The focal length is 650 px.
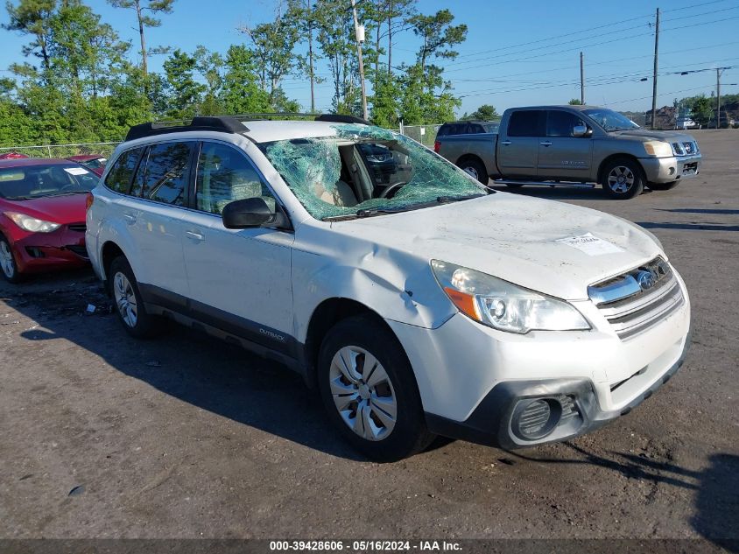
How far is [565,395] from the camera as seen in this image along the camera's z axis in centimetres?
284

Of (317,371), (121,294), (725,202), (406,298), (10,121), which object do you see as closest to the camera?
(406,298)

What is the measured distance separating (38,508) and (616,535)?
273cm

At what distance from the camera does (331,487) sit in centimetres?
324

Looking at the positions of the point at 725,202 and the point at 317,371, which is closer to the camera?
the point at 317,371

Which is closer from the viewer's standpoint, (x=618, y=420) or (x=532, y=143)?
(x=618, y=420)

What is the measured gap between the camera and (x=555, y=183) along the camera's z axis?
13.8 meters

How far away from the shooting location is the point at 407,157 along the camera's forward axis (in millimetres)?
4929

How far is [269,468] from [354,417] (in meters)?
0.52

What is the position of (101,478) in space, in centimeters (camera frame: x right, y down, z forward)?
(-143, 107, 347)

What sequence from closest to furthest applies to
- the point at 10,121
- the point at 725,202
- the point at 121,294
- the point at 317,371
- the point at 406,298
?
the point at 406,298 → the point at 317,371 → the point at 121,294 → the point at 725,202 → the point at 10,121

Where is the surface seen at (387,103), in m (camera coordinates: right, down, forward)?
(1.10, -10.63, 40.00)

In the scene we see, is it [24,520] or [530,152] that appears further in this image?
[530,152]

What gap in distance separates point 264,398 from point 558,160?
418 inches

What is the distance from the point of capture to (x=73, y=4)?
4592 centimetres

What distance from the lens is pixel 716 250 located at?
25.5ft

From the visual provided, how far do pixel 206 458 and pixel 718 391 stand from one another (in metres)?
3.09

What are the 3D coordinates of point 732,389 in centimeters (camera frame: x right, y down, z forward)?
(225, 69, 404)

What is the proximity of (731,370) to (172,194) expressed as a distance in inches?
161

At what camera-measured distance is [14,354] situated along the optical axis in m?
5.58

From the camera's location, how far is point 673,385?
4147mm

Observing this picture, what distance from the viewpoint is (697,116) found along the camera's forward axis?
70.3 m

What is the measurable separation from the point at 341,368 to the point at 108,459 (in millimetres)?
1435
